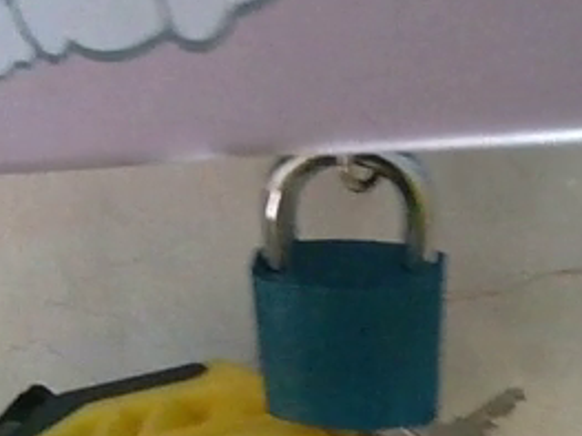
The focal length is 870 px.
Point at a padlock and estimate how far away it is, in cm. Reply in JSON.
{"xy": [348, 310], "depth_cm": 10.9}
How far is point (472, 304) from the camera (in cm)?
15.2
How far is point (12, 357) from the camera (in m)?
0.301
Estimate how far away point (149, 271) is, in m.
0.223
